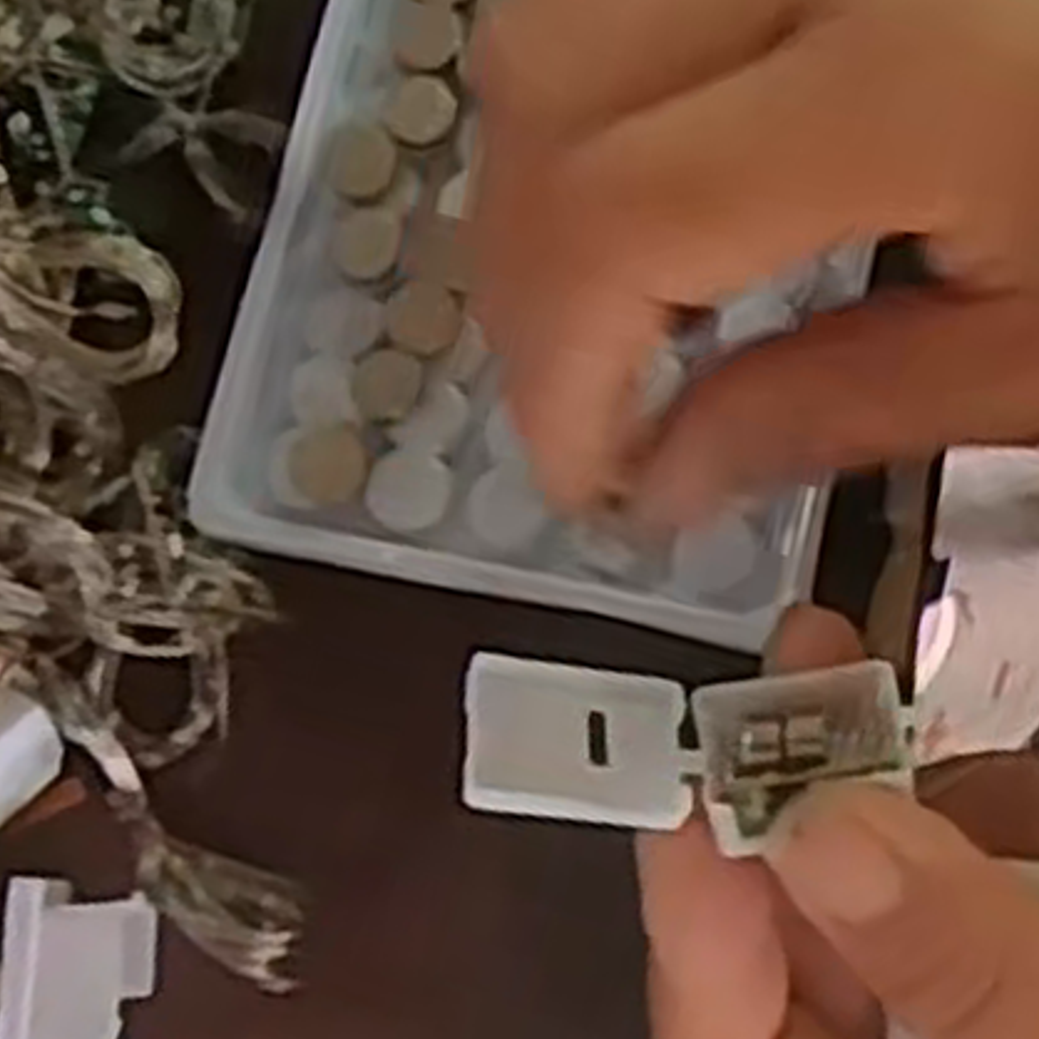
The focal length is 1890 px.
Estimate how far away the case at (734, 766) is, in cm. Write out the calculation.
Opposite edges: (464, 752), (915, 763)
Actual size ≈ 5.5 cm
Apparent size = sqrt((915 - 464)^2 + (763 - 752)^2) = 451 px
Distance from the camera = focal length * actual size / apparent size = 1890 * 5.5 / 451 = 23.0 cm
